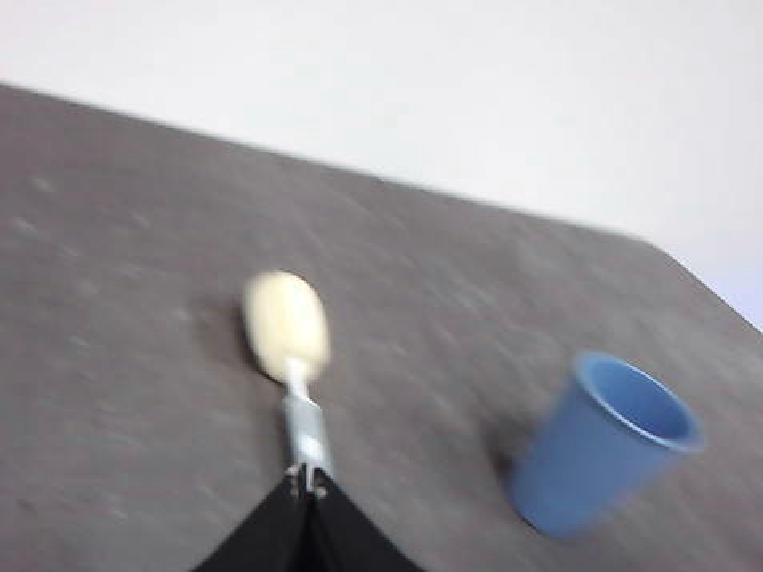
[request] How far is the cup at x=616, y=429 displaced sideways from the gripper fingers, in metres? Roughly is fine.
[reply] right by 0.18 metres
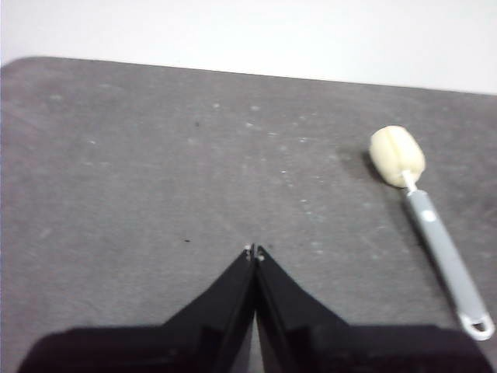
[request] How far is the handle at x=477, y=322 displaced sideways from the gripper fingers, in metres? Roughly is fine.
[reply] right by 0.17 metres
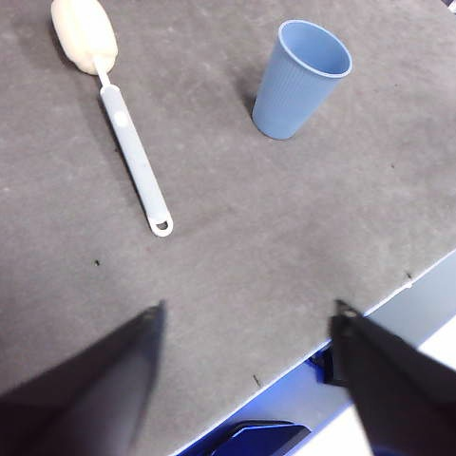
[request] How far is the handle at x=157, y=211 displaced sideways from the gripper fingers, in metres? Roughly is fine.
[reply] left by 0.08 metres
